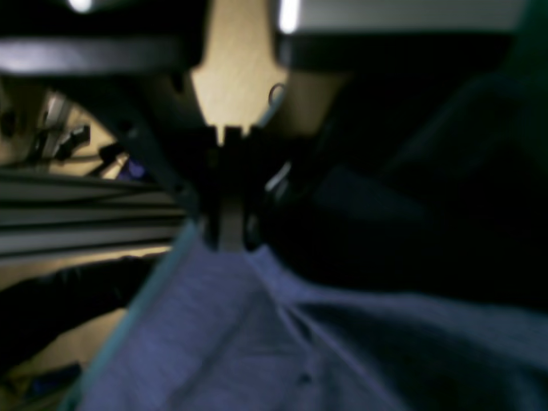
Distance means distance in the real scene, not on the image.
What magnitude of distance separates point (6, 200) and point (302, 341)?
0.246 metres

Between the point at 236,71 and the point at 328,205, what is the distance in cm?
106.7

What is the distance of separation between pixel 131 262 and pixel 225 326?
3.494 feet

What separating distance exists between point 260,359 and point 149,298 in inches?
3.96

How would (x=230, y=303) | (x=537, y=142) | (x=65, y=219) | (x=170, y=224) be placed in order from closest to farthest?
(x=537, y=142) → (x=230, y=303) → (x=65, y=219) → (x=170, y=224)

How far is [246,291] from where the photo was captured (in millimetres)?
174

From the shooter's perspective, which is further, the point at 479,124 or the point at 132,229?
the point at 132,229

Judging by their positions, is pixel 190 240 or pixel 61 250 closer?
pixel 190 240

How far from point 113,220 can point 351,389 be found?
0.833 feet

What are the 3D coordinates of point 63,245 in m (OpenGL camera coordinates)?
(-0.199, -0.038, -0.267)

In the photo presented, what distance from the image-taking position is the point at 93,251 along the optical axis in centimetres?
29.8

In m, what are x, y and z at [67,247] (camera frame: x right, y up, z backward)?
(-0.198, -0.041, -0.271)

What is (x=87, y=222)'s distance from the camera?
270mm

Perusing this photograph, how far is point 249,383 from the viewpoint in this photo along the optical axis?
0.175 m

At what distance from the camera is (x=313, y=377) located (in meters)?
0.162

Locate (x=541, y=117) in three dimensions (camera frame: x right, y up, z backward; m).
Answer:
(0.101, 0.033, -0.127)

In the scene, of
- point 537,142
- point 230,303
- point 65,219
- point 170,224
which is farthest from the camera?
point 170,224

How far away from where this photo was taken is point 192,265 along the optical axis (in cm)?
19.1

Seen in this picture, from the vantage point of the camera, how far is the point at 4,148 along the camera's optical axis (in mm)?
2087

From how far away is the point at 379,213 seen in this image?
0.150 meters

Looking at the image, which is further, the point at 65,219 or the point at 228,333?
the point at 65,219

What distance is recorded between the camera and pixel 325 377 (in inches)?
6.24

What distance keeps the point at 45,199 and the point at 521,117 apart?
0.317 m
